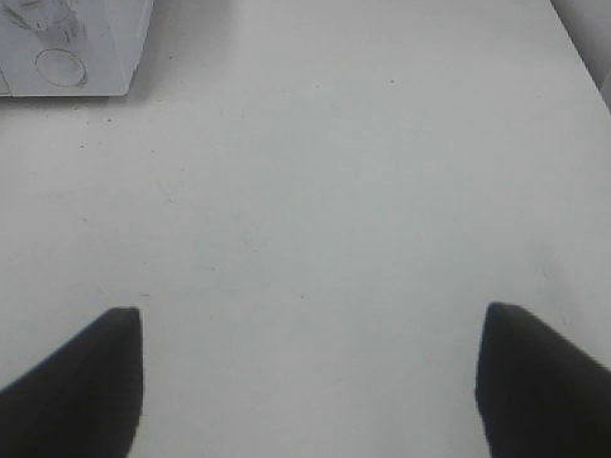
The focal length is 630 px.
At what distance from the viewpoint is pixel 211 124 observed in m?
0.52

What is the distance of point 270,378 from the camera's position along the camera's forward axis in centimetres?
38.0

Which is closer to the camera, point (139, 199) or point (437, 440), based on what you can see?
point (437, 440)

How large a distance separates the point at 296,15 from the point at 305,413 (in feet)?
1.32

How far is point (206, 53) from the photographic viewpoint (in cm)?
57.8

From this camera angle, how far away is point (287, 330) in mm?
400

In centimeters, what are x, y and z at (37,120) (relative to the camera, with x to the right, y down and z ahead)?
(-22.0, -8.9, 51.9)

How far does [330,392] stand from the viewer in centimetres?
37.5

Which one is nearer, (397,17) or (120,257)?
(120,257)

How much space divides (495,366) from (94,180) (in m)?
0.42

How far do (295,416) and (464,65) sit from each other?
0.36 meters

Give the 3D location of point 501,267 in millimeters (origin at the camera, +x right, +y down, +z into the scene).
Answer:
(133, 26, 432)

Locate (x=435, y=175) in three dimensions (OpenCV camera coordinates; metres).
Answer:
(0.101, -0.042, 0.485)

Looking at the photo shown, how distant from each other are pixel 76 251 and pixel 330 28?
12.74 inches

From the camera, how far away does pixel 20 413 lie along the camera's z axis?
82mm

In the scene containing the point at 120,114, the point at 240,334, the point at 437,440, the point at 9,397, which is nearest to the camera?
the point at 9,397

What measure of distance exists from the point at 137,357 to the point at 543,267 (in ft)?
1.21

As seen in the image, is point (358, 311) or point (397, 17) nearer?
point (358, 311)

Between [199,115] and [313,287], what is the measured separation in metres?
0.19

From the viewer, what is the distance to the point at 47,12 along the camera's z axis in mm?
432

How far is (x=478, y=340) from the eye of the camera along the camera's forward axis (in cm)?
39.7

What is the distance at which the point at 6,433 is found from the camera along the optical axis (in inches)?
3.04

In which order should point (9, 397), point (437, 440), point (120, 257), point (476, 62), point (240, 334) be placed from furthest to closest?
point (476, 62) → point (120, 257) → point (240, 334) → point (437, 440) → point (9, 397)
